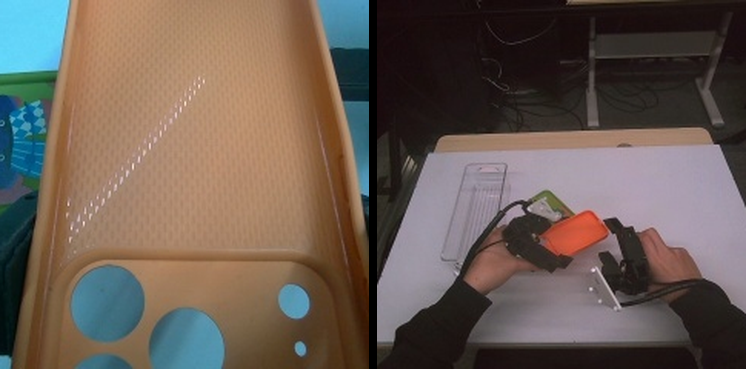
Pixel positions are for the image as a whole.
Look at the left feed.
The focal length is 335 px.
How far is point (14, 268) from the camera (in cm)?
6.2
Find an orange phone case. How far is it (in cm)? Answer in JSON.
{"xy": [199, 139], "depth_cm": 8.3}
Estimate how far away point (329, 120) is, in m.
0.083
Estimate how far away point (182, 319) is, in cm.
15.0
